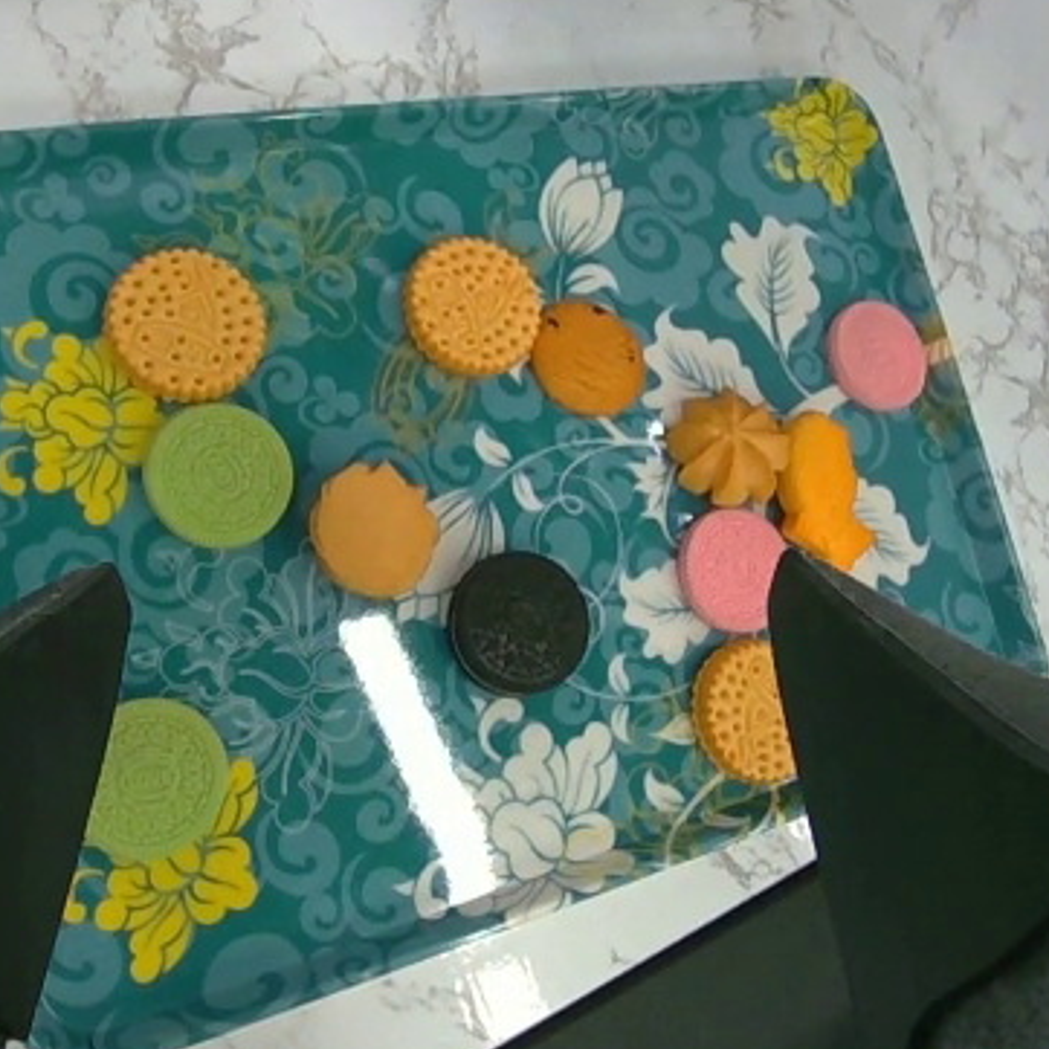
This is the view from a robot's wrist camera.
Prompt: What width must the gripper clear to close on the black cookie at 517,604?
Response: 46 millimetres

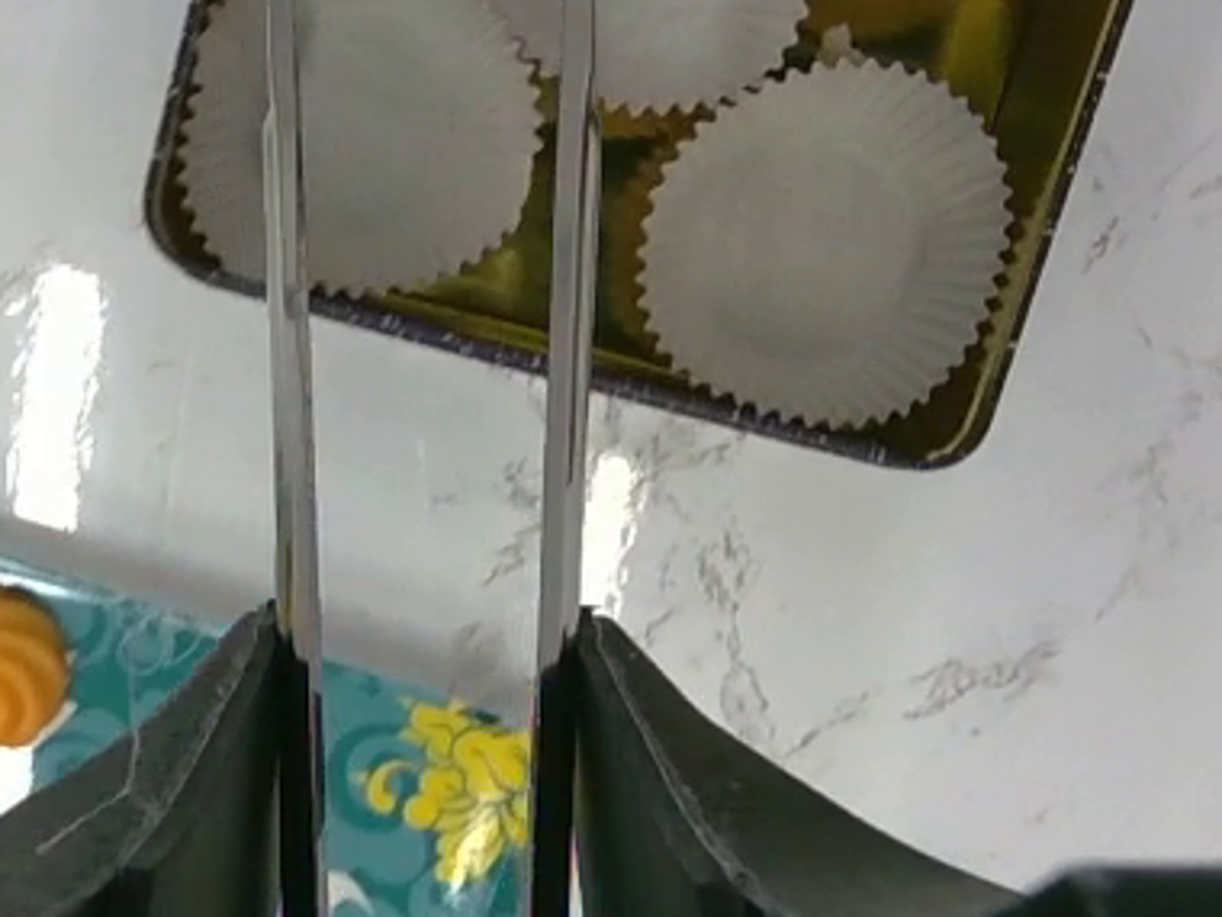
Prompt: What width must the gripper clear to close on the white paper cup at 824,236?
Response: 72 millimetres

